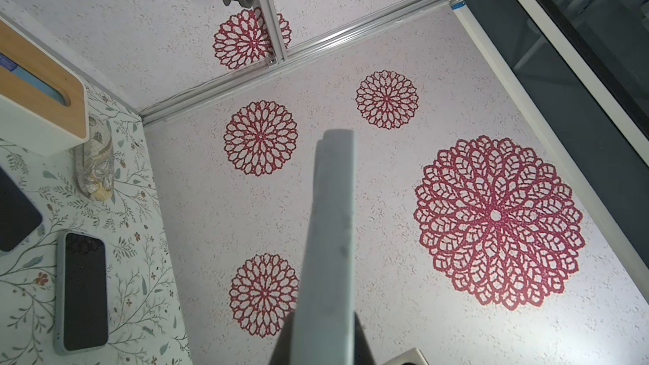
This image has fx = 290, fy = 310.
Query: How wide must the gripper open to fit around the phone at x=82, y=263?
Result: 72 millimeters
